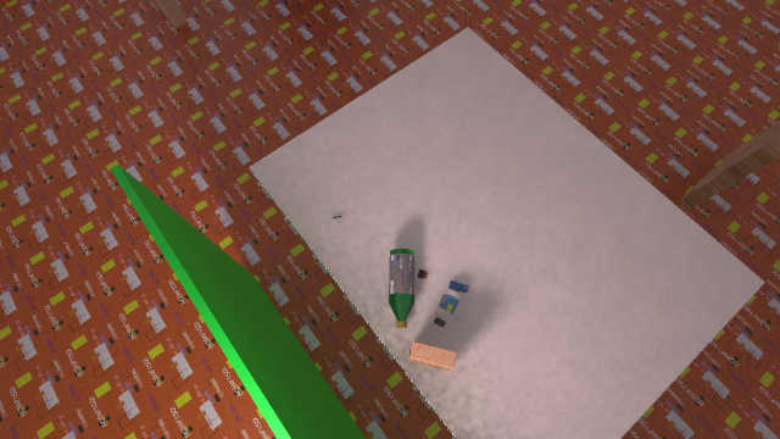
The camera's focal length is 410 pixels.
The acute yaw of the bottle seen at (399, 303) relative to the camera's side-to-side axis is 89 degrees.
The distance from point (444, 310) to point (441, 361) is 6 in.
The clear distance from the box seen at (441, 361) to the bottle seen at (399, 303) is 2 in.
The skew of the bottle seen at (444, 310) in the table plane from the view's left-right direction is 62 degrees.
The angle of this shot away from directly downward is 22 degrees.
